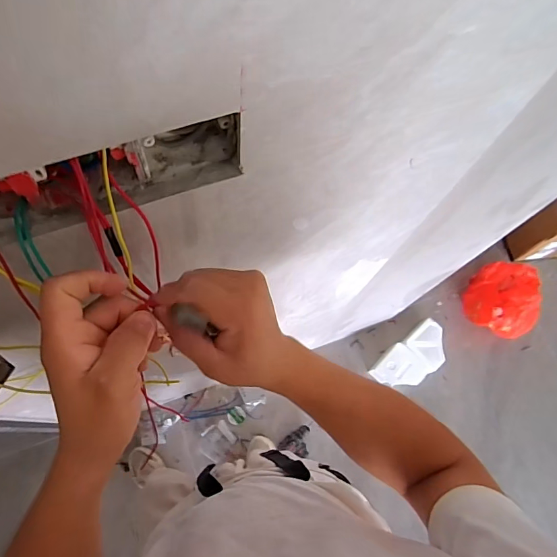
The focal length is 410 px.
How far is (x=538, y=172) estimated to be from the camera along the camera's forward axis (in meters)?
0.651

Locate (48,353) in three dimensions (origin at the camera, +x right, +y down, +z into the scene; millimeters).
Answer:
(-150, 49, 250)

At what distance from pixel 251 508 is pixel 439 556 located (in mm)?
199

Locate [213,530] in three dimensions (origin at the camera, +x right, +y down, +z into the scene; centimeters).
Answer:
(-6.8, 26.2, 38.9)

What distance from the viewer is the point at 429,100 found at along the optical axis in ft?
1.200

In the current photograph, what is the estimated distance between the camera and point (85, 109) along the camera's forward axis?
23.7cm

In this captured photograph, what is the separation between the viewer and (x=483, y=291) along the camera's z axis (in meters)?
1.550

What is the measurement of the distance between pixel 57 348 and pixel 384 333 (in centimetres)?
147.7

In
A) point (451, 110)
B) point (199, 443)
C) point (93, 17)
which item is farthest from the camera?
point (199, 443)

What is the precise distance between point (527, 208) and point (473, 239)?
4.77 inches

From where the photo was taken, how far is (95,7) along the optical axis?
0.633ft

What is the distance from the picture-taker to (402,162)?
1.476 ft

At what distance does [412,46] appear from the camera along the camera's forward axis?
30.7cm

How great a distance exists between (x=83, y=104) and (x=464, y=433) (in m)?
1.735

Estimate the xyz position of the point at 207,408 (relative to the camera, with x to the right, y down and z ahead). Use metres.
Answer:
(-0.267, 0.491, 1.449)

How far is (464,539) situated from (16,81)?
0.416 metres

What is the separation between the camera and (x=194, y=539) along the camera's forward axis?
15.21 inches

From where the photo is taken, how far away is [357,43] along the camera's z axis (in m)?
0.283

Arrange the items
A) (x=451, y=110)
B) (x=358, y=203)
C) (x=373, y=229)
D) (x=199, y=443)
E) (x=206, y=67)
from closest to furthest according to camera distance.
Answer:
1. (x=206, y=67)
2. (x=451, y=110)
3. (x=358, y=203)
4. (x=373, y=229)
5. (x=199, y=443)

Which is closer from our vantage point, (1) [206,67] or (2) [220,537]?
(1) [206,67]

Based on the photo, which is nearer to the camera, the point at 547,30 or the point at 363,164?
the point at 547,30

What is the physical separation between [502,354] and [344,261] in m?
1.295
